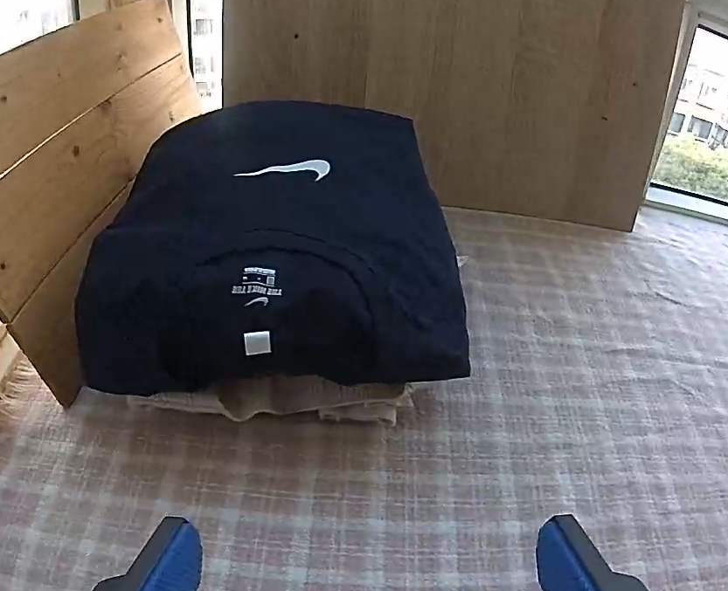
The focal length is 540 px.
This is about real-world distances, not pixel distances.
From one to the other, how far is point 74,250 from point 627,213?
2.143 ft

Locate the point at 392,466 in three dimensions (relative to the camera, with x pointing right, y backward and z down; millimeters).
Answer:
(20, -364, 120)

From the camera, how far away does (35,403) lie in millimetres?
376

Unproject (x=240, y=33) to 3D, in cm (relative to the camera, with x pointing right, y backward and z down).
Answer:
(-13.5, -54.1, -29.7)

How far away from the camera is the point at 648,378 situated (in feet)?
1.51

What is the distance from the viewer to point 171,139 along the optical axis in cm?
44.9

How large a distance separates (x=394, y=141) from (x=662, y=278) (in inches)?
15.17

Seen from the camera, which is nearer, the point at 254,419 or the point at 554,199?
the point at 254,419

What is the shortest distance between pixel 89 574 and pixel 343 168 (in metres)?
0.35

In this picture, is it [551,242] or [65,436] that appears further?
[551,242]

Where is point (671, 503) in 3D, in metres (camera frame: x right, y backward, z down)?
(0.245, -0.352, 0.156)

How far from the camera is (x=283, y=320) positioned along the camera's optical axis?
0.32 meters

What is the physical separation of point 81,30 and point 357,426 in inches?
17.17

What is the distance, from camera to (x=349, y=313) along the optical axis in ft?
1.08

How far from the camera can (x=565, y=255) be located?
612 mm

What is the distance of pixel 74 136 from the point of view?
0.40 metres

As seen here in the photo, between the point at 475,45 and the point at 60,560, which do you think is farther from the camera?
the point at 475,45

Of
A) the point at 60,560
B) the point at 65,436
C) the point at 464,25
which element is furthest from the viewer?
the point at 464,25

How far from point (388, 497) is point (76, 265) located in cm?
31.1

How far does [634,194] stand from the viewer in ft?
2.13

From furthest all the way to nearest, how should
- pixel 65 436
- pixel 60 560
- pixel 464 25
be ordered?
1. pixel 464 25
2. pixel 65 436
3. pixel 60 560

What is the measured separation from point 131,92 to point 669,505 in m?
0.63

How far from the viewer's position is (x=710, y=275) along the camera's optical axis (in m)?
0.63
